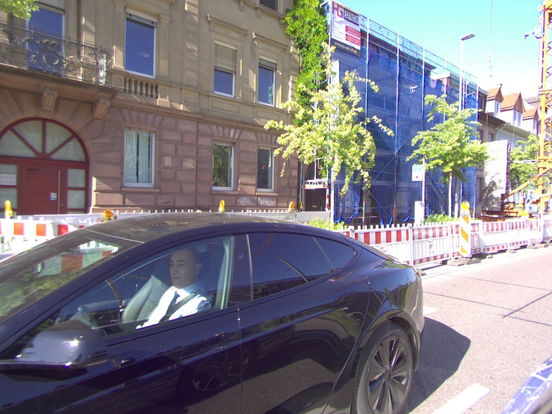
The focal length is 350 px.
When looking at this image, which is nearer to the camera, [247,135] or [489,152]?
[247,135]

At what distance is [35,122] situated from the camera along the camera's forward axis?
10031 mm

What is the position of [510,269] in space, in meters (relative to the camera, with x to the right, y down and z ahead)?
(5.68, 1.45, 8.65)

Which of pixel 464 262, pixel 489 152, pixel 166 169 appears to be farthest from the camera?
pixel 489 152

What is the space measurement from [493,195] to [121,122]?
66.7ft

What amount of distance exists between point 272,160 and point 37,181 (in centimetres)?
890

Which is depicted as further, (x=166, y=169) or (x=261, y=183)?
(x=261, y=183)

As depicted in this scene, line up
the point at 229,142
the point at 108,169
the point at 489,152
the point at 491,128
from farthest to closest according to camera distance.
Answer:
the point at 491,128, the point at 489,152, the point at 229,142, the point at 108,169

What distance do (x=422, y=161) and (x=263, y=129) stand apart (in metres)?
9.33

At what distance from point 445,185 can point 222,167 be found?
13.5 meters

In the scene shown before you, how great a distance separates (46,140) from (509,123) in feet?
114

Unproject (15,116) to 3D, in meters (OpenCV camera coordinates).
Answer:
(-7.06, -2.37, 9.14)

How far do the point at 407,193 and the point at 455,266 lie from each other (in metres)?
14.1

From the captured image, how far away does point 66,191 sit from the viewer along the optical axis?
417 inches

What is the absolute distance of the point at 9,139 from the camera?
966 cm

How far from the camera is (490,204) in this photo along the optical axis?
21.0 metres

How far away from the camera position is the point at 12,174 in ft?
31.9

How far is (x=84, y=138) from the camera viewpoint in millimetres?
10571

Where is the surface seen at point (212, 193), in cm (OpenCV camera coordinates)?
(-241, -51, 1310)

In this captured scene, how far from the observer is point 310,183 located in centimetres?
1661

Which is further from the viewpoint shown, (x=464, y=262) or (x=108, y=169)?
(x=108, y=169)

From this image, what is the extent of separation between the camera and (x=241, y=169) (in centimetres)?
1387

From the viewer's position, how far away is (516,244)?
12554 millimetres
